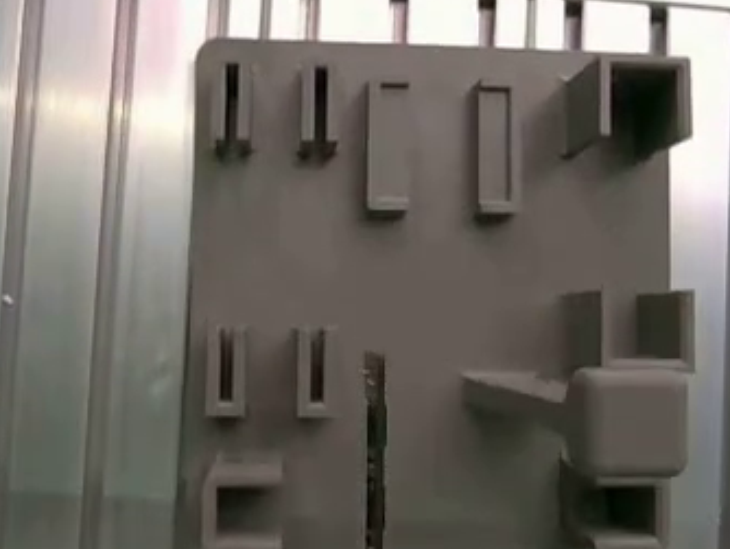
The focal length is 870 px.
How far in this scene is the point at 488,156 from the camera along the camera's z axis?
1.212 feet

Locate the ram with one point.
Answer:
(372, 458)

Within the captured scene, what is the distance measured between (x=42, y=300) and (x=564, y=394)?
22.1cm

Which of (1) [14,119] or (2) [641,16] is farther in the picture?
(2) [641,16]

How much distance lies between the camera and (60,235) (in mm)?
360

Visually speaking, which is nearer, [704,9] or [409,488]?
[409,488]

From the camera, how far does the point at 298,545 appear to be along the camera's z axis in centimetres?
36.0

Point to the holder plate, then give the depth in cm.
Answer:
(499, 305), 37.5 cm

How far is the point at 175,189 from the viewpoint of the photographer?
367 mm

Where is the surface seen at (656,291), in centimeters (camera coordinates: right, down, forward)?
(12.6, 0.8, 38.3)

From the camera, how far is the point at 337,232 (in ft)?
1.210

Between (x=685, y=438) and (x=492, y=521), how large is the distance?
0.148 metres

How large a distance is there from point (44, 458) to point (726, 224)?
0.314 metres

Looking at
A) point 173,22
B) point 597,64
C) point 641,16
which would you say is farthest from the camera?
point 641,16

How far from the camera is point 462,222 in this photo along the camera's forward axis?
0.375 meters

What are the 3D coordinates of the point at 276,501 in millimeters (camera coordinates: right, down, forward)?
(-36, 93, 352)

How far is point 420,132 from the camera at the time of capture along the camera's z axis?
1.229 feet

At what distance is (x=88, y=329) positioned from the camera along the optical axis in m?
0.359

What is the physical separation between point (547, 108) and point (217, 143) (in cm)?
14.4
